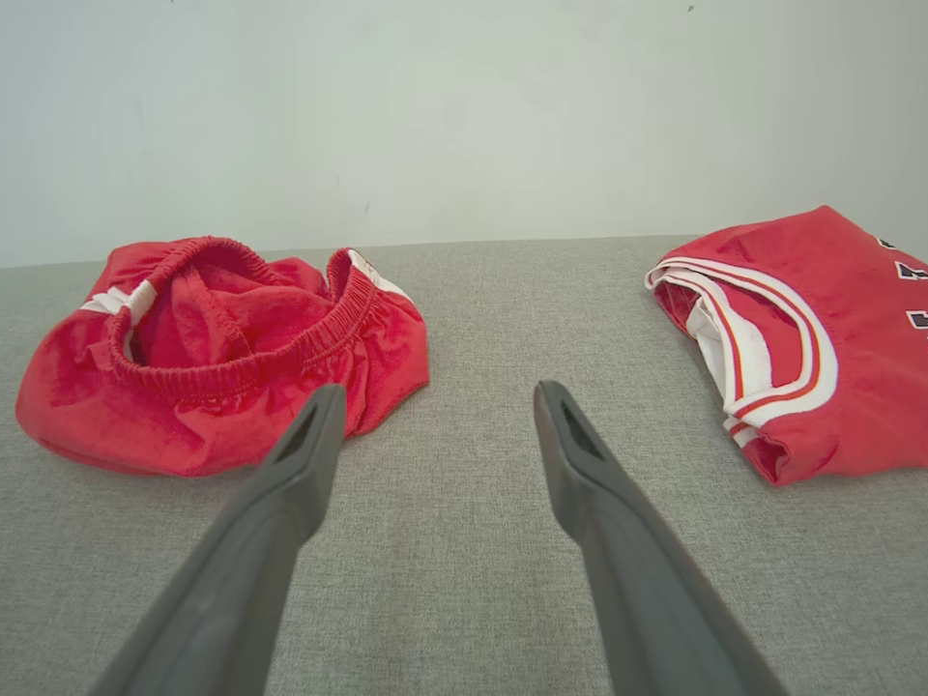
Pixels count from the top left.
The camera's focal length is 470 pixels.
Longest side of the red fabric seen at (255, 332) — how long?
[A] 0.122 m
[B] 0.188 m
[C] 0.449 m
[D] 0.290 m
=> B
Estimate, in the real 3D scene, the distance from the red fabric seen at (255, 332) to the garment seen at (878, 378).
[A] 0.194 m
[B] 0.303 m
=> B
What's the z-distance of the garment seen at (878, 378) from the camera?
[A] 0.336 m
[B] 0.226 m
[C] 0.152 m
=> B
The red fabric seen at (255, 332) — depth?
[A] 0.223 m
[B] 0.135 m
[C] 0.369 m
=> A
